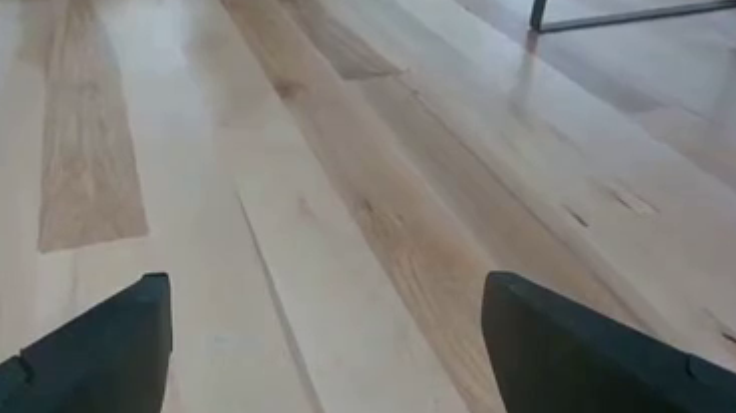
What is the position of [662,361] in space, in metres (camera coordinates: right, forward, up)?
(0.033, 0.080, -0.018)

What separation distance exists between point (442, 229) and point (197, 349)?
0.118 m

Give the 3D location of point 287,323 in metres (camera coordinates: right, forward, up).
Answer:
(-0.030, 0.236, -0.042)

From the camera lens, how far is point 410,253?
0.273 m

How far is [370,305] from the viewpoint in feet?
0.809

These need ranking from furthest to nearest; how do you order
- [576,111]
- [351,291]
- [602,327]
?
[576,111] → [351,291] → [602,327]

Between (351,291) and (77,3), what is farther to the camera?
(77,3)

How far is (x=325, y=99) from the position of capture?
0.378m

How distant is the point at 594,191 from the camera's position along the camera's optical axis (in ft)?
1.049

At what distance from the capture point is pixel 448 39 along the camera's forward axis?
46.0cm

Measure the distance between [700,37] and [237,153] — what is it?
0.345 meters

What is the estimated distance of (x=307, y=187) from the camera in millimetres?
306

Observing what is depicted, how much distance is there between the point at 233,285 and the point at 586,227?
154mm

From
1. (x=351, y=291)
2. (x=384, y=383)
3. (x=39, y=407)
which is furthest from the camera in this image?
(x=351, y=291)

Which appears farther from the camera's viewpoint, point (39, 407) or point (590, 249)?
point (590, 249)

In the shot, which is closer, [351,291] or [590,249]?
[351,291]

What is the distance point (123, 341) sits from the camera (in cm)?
7.7

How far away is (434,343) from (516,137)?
0.156m

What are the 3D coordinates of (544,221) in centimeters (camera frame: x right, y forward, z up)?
(7.5, 29.8, -0.6)

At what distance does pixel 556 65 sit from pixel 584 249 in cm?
18.7

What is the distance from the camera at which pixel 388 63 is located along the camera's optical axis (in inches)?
16.59

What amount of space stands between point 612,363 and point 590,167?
27.2 centimetres

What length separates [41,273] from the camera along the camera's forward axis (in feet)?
0.799
